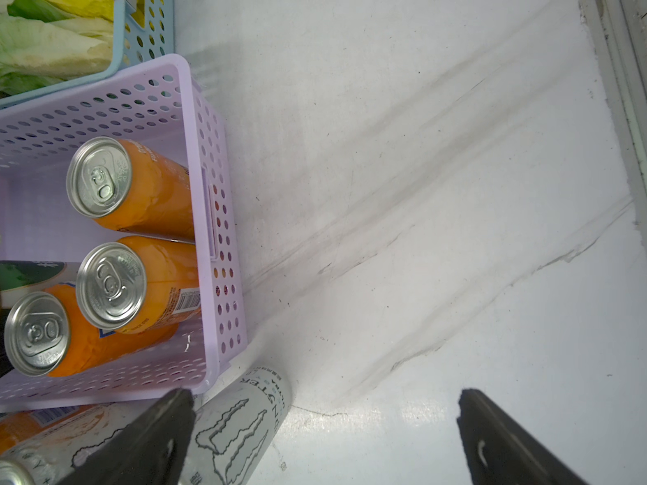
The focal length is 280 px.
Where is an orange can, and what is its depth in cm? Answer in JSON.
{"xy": [137, 280], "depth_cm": 18.3}
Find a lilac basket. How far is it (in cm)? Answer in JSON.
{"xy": [8, 151], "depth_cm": 31.1}
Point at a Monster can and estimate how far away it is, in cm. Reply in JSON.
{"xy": [239, 422], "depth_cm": 18.6}
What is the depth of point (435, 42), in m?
0.273
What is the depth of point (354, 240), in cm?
27.3
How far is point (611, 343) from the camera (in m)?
0.229
